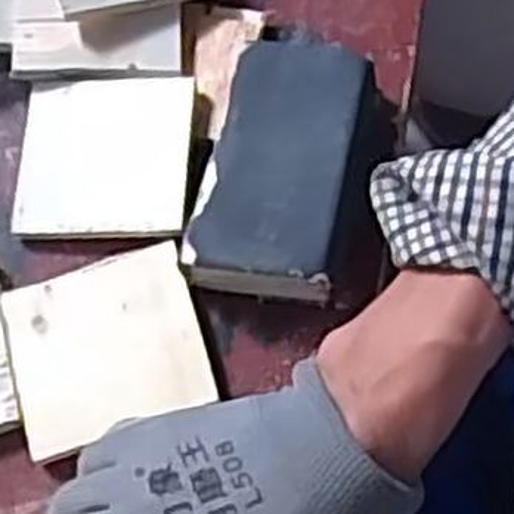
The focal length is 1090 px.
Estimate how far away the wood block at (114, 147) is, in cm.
58.2
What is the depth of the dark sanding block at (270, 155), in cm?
57.2
